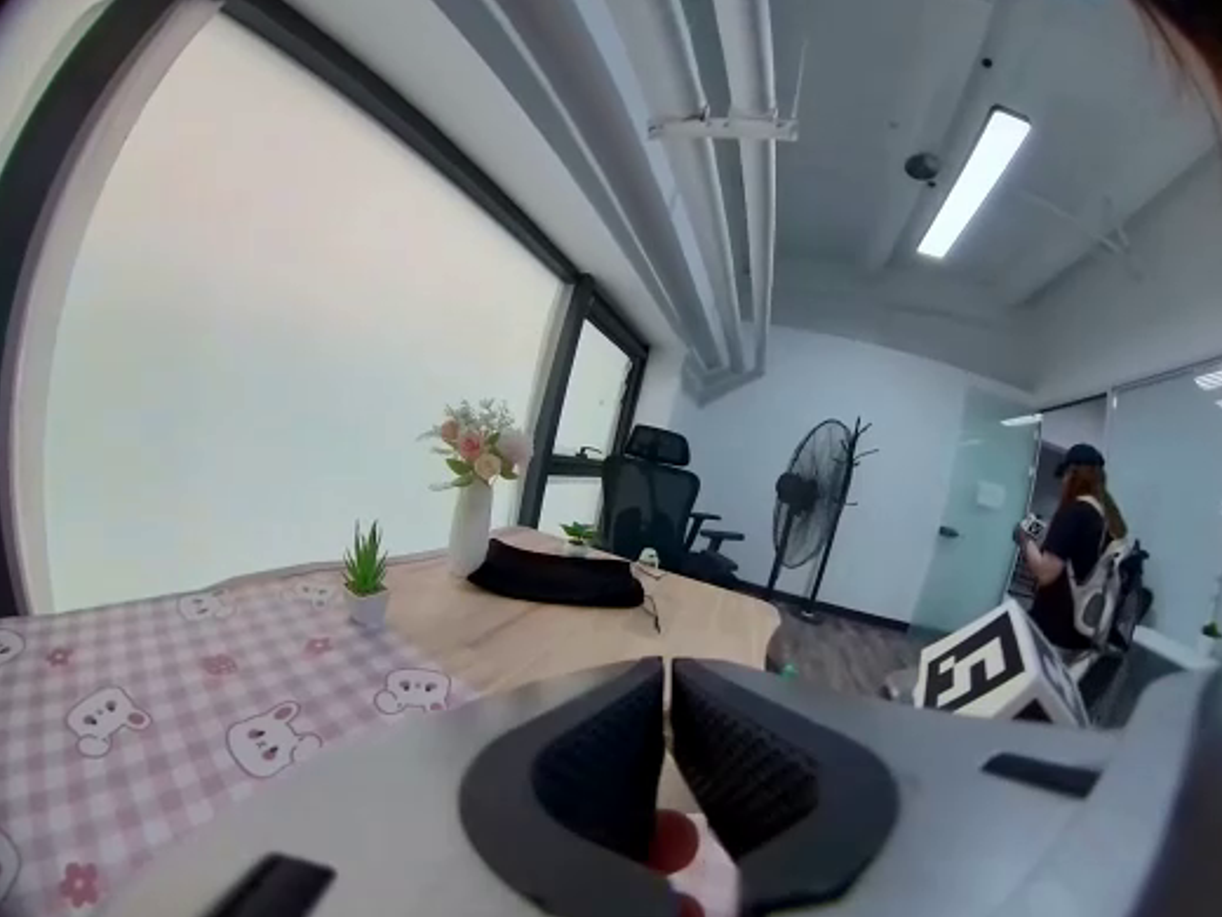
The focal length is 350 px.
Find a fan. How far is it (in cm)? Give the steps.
Position in the image: (816, 483)
Opposite edges: (776, 499), (838, 520)
Size in the image = sqrt((838 - 776)^2 + (520 - 499)^2) = 65 px
Physical size: about 34.5 cm
Depth = focal length * physical size / size in the image = 350 * 34.5 / 65 = 185.8 cm
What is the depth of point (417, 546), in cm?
107.1
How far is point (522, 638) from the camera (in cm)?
48.2
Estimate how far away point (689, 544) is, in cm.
242.1
